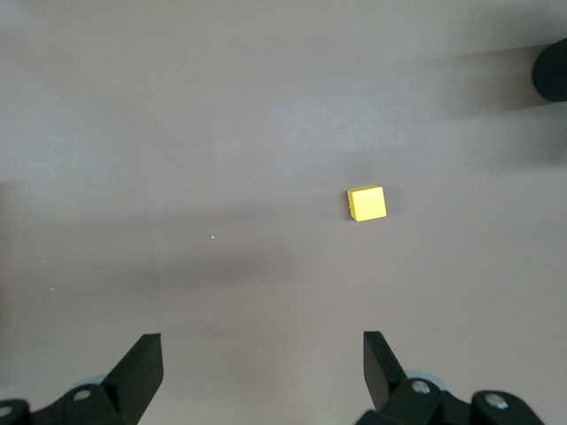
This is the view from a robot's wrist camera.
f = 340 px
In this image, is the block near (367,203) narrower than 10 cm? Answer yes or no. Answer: yes
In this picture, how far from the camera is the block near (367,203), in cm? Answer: It's roughly 54.4 cm from the lens.
